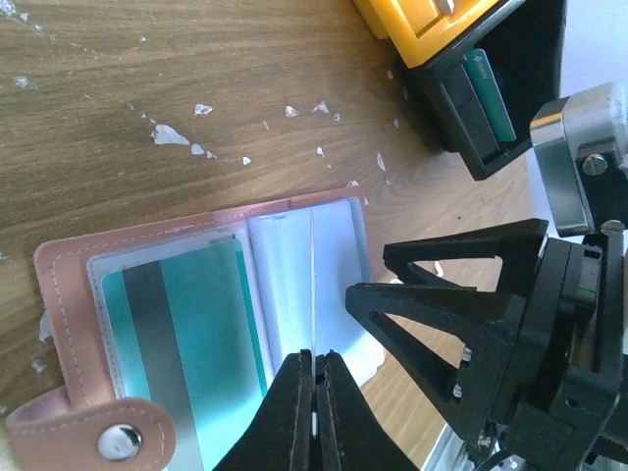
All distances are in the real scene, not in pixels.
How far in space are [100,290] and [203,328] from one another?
0.04 m

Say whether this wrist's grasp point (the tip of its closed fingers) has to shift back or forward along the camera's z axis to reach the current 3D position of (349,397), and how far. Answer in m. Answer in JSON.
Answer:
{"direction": "back", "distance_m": 0.026}

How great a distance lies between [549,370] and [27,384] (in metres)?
0.16

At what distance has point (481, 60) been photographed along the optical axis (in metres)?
0.23

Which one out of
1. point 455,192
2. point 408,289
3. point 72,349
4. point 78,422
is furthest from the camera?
point 455,192

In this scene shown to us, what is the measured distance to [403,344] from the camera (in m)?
0.17

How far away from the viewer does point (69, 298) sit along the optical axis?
0.11 m

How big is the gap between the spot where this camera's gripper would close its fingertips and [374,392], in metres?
0.15

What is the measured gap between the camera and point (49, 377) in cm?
10.8

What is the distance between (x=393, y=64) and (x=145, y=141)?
0.619ft

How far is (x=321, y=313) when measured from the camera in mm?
183

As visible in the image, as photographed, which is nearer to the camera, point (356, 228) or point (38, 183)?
point (38, 183)

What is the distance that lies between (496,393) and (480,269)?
0.874 ft

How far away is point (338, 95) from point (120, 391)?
0.17 metres

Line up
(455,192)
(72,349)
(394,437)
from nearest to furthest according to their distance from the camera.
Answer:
(72,349), (394,437), (455,192)

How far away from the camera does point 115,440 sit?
9.0cm

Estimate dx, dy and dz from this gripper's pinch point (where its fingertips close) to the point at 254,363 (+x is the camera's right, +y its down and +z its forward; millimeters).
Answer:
(-24, 16, 60)

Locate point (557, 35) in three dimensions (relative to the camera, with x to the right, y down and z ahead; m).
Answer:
(0.198, -0.164, 0.307)

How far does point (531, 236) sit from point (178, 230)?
0.485 feet

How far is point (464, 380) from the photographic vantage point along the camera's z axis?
143 millimetres

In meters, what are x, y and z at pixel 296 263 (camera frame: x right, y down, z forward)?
(-0.007, 0.011, 0.171)

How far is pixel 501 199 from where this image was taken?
1.436ft

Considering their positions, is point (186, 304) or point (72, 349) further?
point (186, 304)

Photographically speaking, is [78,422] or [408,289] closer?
[78,422]

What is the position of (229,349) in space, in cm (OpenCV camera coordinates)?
(-3.1, 4.2, 14.5)

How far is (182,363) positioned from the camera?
130mm

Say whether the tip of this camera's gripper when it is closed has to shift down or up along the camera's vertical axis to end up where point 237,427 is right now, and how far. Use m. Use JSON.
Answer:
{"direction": "down", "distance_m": 0.040}
